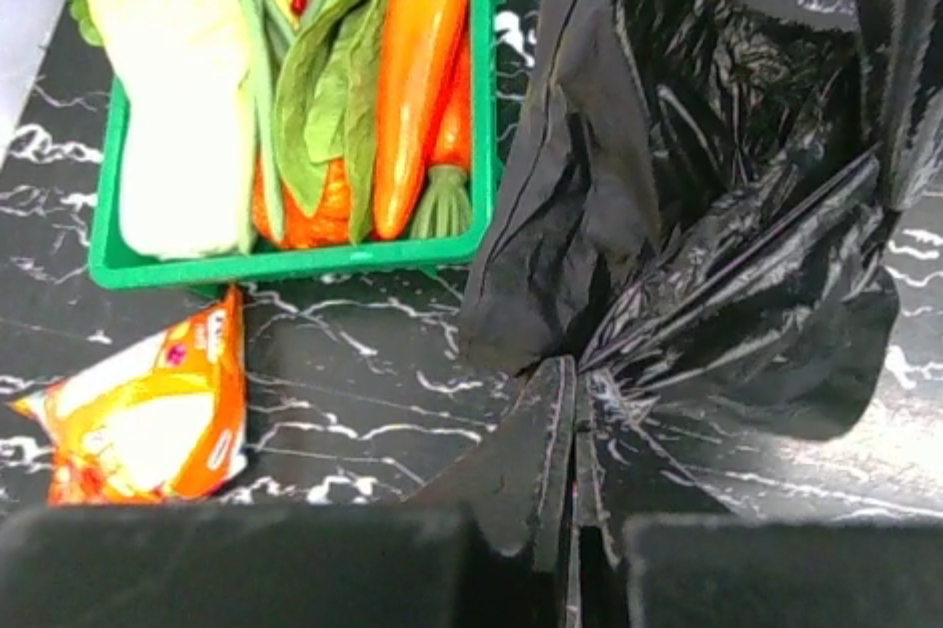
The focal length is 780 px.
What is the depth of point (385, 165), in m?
0.429
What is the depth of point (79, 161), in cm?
55.3
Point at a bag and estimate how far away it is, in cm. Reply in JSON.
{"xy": [725, 243], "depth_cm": 15.2}
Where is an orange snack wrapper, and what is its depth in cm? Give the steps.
Location: (147, 425)
Endpoints: (53, 479), (246, 377)
Size in pixels = sqrt((246 - 53)^2 + (479 - 377)^2) = 218 px
Actual size ≈ 12.5 cm
Depth = focal length * actual size / size in pixels = 780 * 12.5 / 218 = 44.7 cm
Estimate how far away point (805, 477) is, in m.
0.413
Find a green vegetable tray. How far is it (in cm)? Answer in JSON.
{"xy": [127, 271], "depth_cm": 44.8}
